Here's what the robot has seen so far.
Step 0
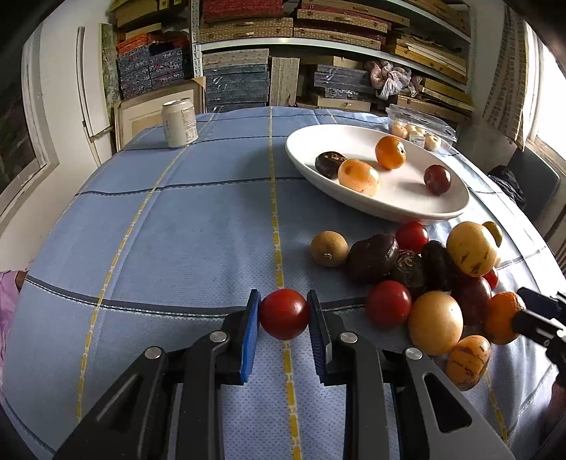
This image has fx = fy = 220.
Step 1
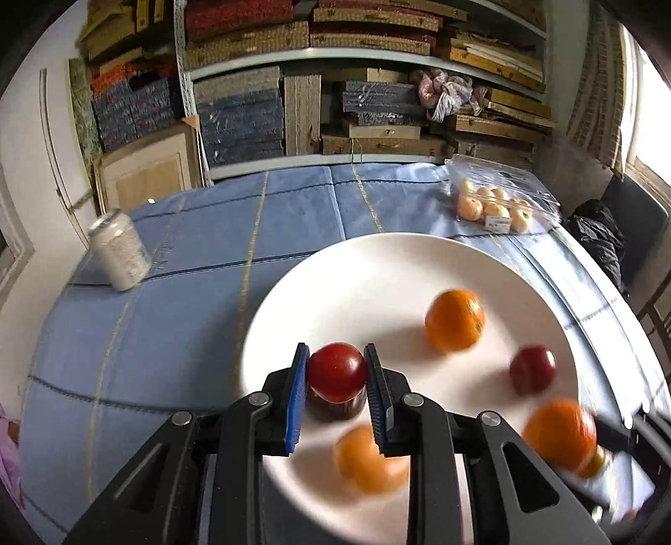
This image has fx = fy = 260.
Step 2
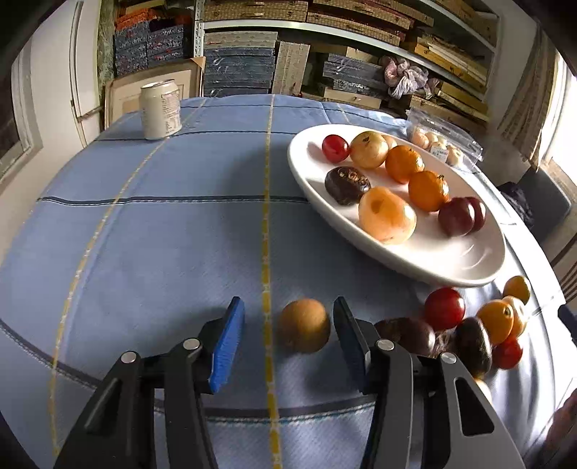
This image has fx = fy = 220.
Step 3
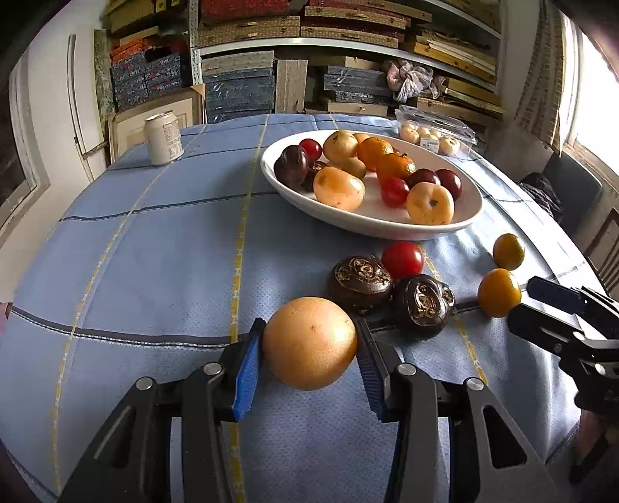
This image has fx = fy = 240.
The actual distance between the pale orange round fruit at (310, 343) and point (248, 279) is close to 9.0 centimeters.
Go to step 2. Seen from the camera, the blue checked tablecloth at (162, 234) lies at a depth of 15.5 centimeters.
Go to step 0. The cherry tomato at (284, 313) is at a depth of 10.7 centimeters.
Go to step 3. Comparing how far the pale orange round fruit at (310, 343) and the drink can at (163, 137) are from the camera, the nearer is the pale orange round fruit.
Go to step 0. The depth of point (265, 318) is 11.0 centimeters.
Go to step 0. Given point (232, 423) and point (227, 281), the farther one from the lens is point (227, 281).
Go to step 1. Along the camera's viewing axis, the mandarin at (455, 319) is 16.1 centimeters out.
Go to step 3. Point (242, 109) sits 108.0 centimeters from the camera.
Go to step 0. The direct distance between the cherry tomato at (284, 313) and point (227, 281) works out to 6.6 centimeters.
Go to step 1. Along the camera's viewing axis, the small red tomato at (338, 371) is 10.6 centimeters out.
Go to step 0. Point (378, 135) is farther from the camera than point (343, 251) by 17.8 centimeters.
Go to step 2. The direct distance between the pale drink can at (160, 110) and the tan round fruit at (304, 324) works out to 32.5 centimeters.
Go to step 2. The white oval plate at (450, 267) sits 15.8 centimeters from the camera.
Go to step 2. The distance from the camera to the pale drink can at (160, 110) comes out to 23.1 centimeters.
